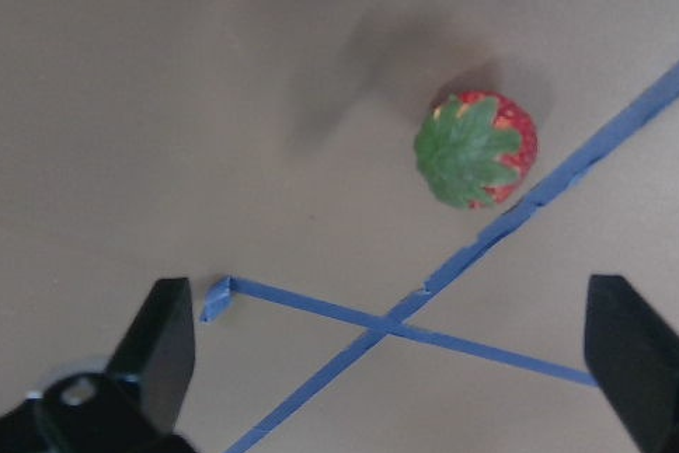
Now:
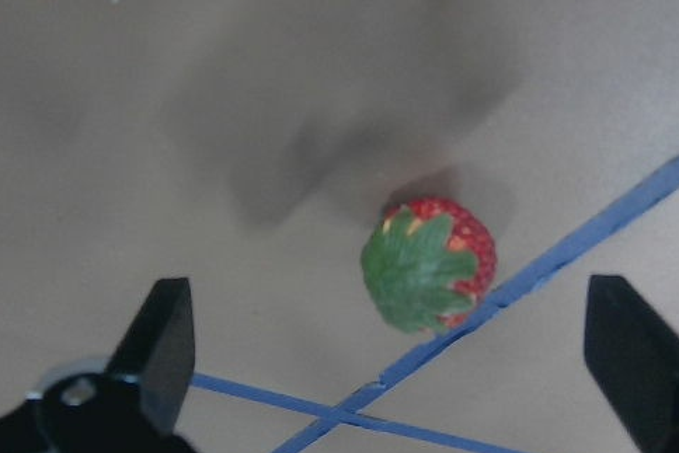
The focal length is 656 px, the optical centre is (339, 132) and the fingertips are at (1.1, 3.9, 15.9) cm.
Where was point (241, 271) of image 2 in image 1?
[299, 174]
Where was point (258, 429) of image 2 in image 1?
[309, 344]
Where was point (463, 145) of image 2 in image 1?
[506, 36]
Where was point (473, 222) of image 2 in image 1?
[516, 108]
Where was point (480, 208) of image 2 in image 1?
[522, 98]
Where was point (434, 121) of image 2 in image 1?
[479, 13]
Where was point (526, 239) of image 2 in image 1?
[564, 132]
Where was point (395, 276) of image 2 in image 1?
[447, 153]
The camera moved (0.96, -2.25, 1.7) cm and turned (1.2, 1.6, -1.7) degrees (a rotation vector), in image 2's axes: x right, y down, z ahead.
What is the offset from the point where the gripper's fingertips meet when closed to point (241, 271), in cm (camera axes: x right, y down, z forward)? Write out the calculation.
Same point in image 1: (299, 174)
Lens distortion: small
Without the rotation = (299, 174) rotated by (-1.2, -1.6, 1.7) degrees = (279, 186)
Disparity in y = 186 − 271 = -85 px
Pixels from centre = 186 − 132 = 54 px
Depth = (focal length × move down − pixels from centre × move ahead) / disparity = (656 × (-2.25) − 54 × 1.7) / (-85) = (-1476 − 91.8) / (-85) = -1567.8 / (-85) = 18.4 cm
Right of the camera = (x − centre x) × depth / focal length = (241 − 339) × 18.4 / 656 = -2.7 cm
Down from the camera = (y − centre y) × depth / focal length = (271 − 132) × 18.4 / 656 = 3.9 cm
From the fingertips = (right, down, depth) − fingertips = (-2.7, 3.9, 18.4) − (1.1, 3.9, 15.9) = (-3.8, 0.0, 2.5) cm
If I closed now, would that point be between the fingertips? no
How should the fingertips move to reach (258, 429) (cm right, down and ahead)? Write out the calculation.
Same point in image 1: (309, 344)
Lens distortion: small
Without the rotation = (309, 344) rotated by (-1.2, -1.6, 1.7) degrees = (284, 358)
Disparity in y = 358 − 429 = -71 px
Pixels from centre = 358 − 132 = 226 px
Depth = (focal length × move down − pixels from centre × move ahead) / disparity = (656 × (-2.25) − 226 × 1.7) / (-71) = (-1476 − 384.2) / (-71) = -1860.2 / (-71) = 26.2 cm
Right of the camera = (x − centre x) × depth / focal length = (258 − 339) × 26.2 / 656 = -3.2 cm
Down from the camera = (y − centre y) × depth / focal length = (429 − 132) × 26.2 / 656 = 11.9 cm
From the fingertips = (right, down, depth) − fingertips = (-3.2, 11.9, 26.2) − (1.1, 3.9, 15.9) = (-4.3, 8.0, 10.3) cm
If I closed now, would that point be between the fingertips? no
